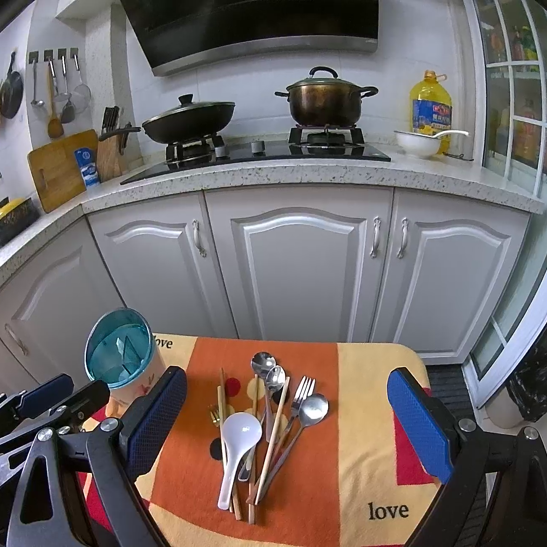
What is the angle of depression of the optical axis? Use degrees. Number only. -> 34
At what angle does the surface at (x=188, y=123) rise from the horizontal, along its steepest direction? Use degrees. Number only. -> 51
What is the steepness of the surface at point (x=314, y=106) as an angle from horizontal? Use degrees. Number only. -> 86
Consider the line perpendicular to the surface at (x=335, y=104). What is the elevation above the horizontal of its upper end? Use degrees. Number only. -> 5
